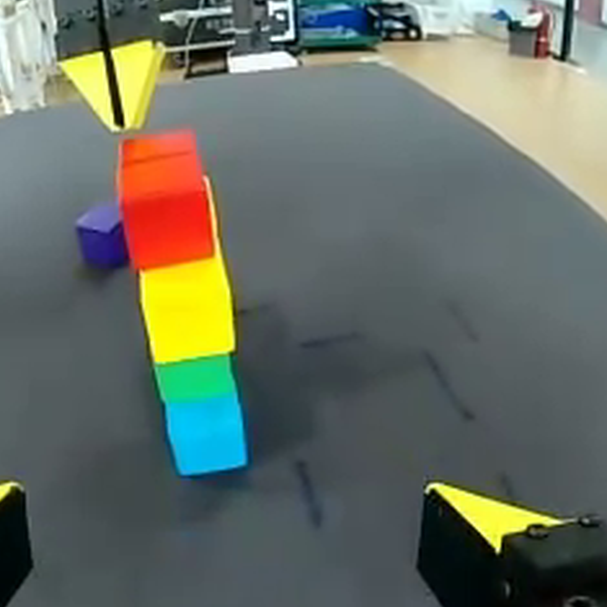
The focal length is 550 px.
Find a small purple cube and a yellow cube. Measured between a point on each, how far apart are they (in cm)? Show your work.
Small purple cube: pixel (104, 244), depth ≈ 34.7 cm
Yellow cube: pixel (184, 295), depth ≈ 18.4 cm
Difference in the image plane ≈ 7.9 cm
Depth difference = 34.7 - 18.4 = 16.3 cm
Total distance = sqrt(difference in the image plane^2 + depth difference^2) = sqrt(7.9^2 + 16.3^2) = 18.1 cm
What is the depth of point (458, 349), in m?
0.274
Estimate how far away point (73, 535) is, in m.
0.205
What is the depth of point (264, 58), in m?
2.426
